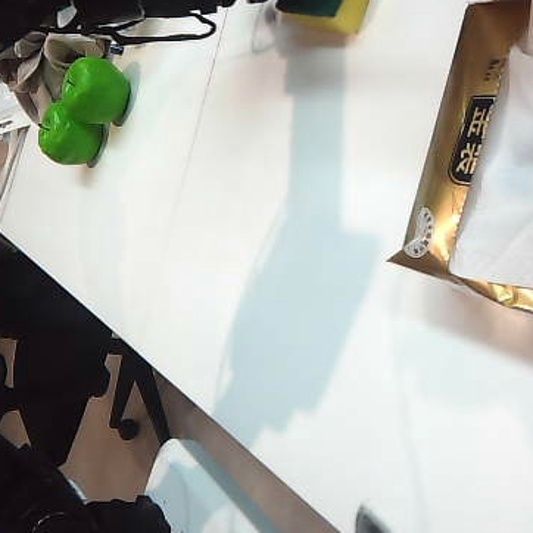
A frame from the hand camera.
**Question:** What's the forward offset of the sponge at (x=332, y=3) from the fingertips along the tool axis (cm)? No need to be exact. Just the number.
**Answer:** 43

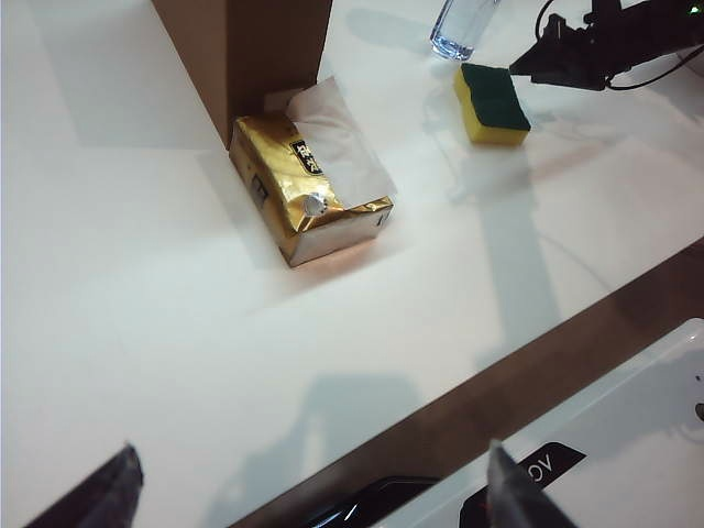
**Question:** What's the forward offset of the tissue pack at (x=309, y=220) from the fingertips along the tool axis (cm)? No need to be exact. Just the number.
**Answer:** 32

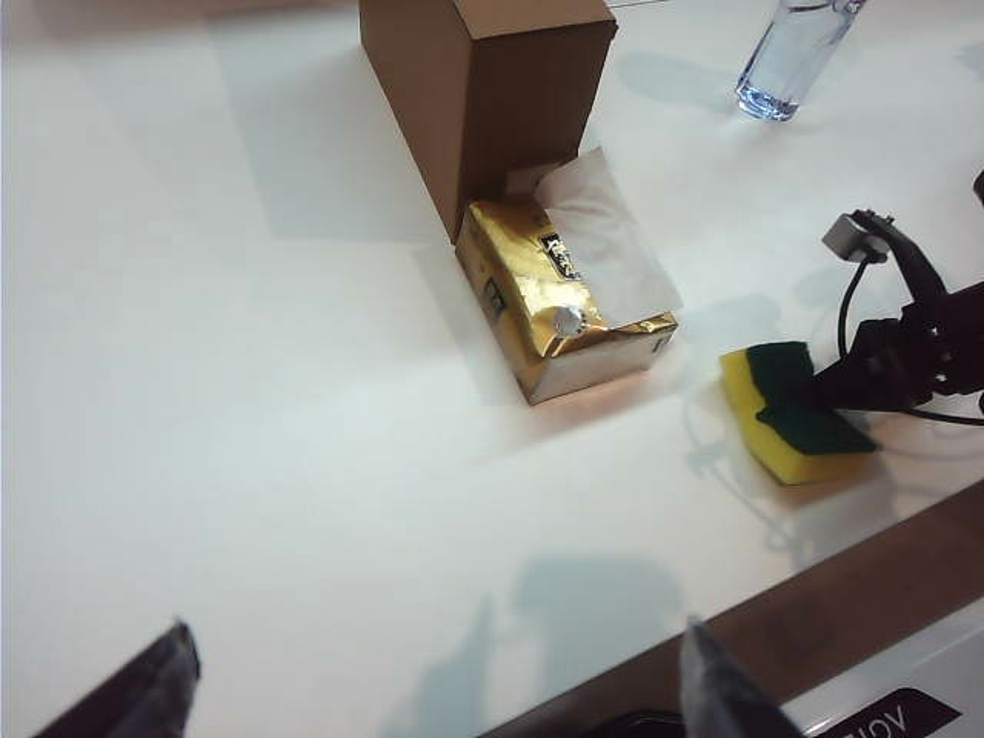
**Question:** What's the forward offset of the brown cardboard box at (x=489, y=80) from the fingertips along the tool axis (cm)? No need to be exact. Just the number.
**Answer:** 37

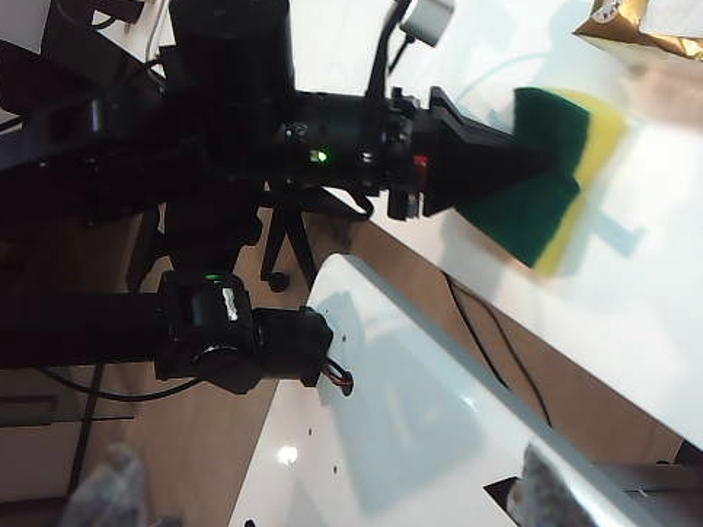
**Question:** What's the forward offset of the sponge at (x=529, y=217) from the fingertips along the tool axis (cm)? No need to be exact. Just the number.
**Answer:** 27

